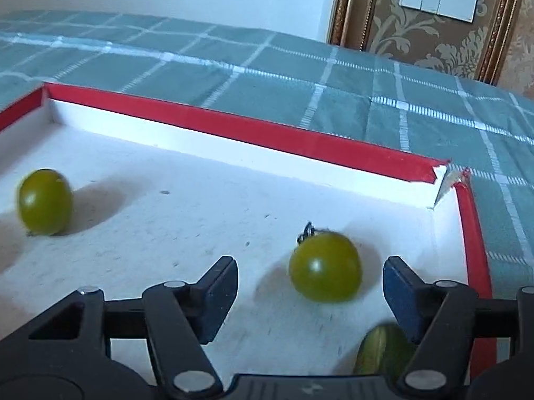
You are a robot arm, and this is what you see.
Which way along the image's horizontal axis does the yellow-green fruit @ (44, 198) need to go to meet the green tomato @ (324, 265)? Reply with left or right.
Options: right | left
right
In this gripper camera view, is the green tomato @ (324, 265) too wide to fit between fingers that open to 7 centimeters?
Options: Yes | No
No
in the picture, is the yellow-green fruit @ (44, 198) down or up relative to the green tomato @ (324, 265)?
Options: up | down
up
